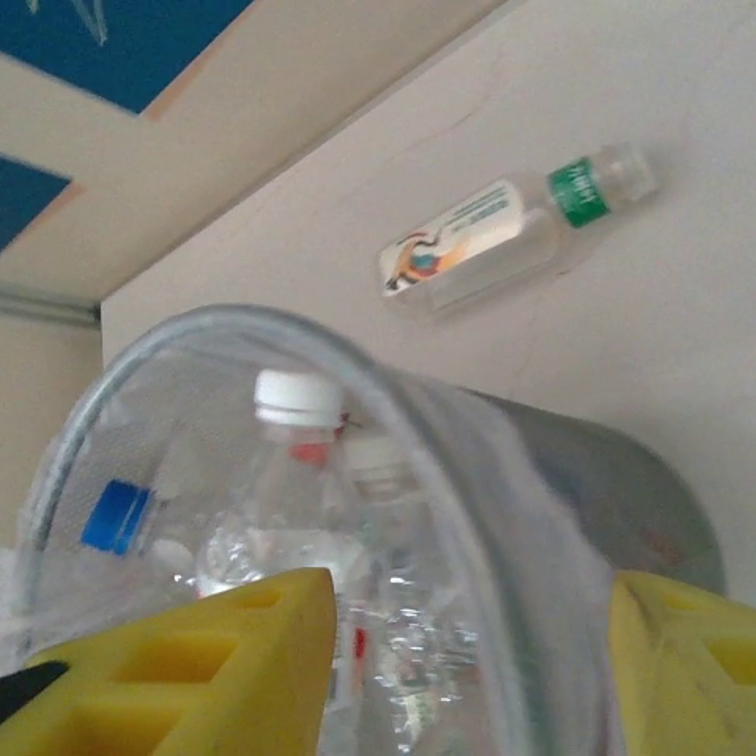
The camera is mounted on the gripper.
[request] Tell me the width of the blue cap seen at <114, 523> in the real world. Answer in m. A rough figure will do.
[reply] Around 0.02 m, I'd say.
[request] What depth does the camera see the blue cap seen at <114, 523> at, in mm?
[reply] Somewhere near 261 mm.
